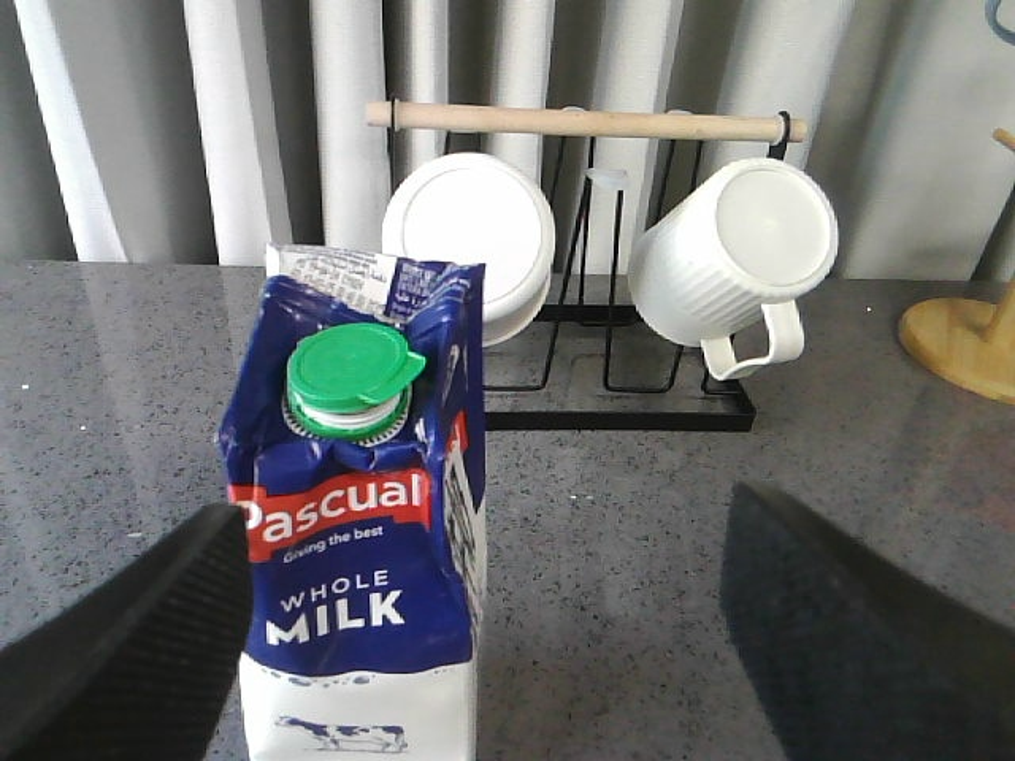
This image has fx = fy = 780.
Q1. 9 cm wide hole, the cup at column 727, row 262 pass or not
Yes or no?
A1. no

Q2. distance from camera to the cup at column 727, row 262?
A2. 380 mm

